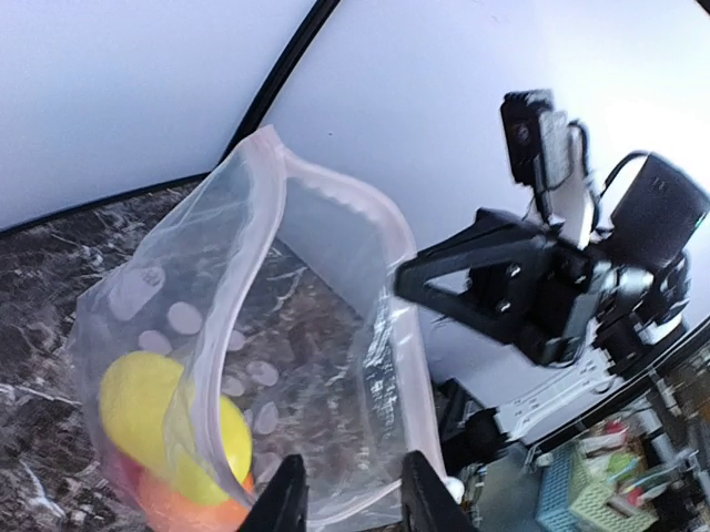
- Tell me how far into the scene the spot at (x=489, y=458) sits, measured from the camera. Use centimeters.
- The estimated depth of the spot at (x=489, y=458) from the camera is 53.3 centimeters.
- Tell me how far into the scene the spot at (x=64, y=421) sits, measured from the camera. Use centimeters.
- The estimated depth of the spot at (x=64, y=421) from the camera is 31.8 centimeters.
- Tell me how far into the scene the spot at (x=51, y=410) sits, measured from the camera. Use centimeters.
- The estimated depth of the spot at (x=51, y=410) from the camera is 31.5 centimeters.
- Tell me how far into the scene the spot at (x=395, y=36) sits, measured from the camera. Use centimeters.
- The estimated depth of the spot at (x=395, y=36) from the camera is 63.3 centimeters.
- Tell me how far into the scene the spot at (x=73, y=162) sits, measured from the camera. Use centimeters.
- The estimated depth of the spot at (x=73, y=162) from the camera is 47.0 centimeters.
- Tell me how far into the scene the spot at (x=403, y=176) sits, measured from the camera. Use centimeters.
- The estimated depth of the spot at (x=403, y=176) from the camera is 72.3 centimeters.
